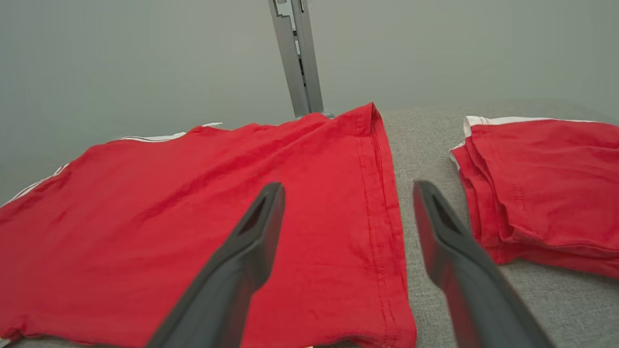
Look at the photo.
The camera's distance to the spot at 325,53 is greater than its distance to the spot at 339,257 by 39 cm.
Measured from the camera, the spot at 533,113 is 38 cm away.
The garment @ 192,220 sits 29 cm from the camera.
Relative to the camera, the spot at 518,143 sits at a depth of 25 cm.
